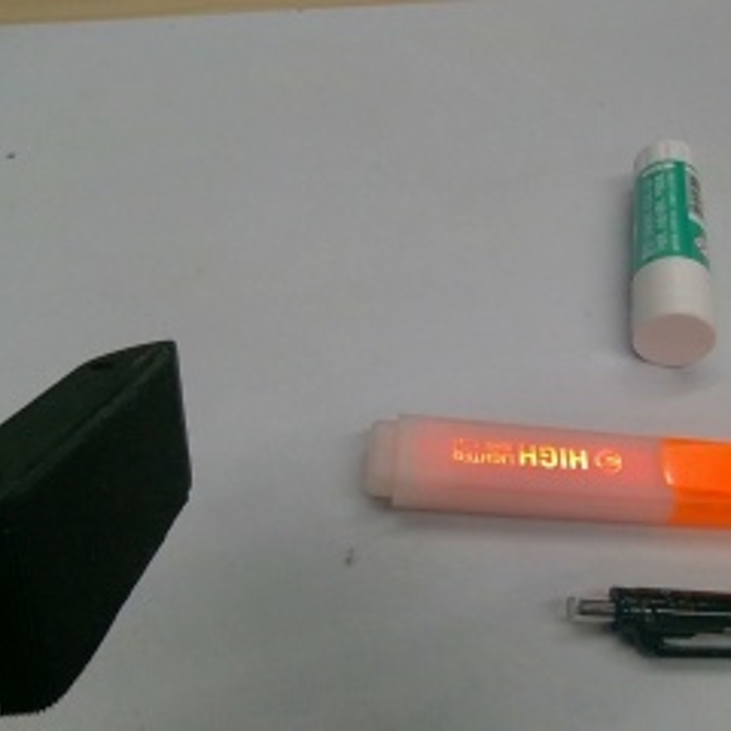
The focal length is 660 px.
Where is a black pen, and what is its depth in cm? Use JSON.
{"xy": [729, 625], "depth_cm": 16.2}
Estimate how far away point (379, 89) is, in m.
0.299
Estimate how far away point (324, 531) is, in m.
0.171
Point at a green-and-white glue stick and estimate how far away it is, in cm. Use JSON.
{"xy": [671, 254], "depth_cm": 21.8}
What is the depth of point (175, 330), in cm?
20.4
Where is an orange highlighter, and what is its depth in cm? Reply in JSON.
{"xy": [574, 470], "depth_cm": 17.6}
